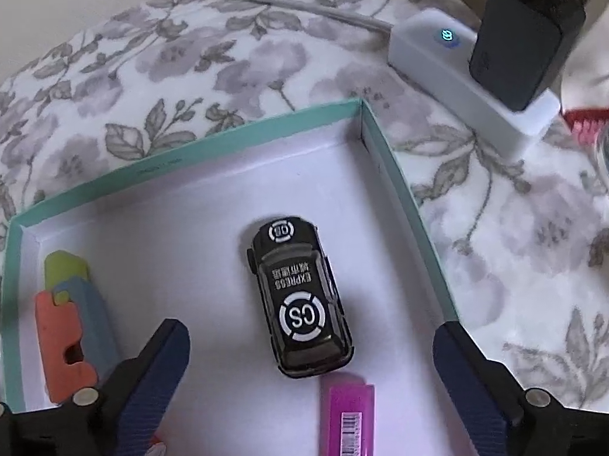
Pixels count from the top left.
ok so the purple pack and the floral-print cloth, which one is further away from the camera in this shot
Looking at the purple pack and the floral-print cloth, the one further back is the floral-print cloth.
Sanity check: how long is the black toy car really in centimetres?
Taking its longest dimension, the black toy car measures about 7.1 centimetres.
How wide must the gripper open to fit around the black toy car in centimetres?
The black toy car has a width of 3.0 centimetres.
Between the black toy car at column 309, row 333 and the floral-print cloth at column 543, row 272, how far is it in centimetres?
The floral-print cloth at column 543, row 272 and the black toy car at column 309, row 333 are 12.8 centimetres apart.
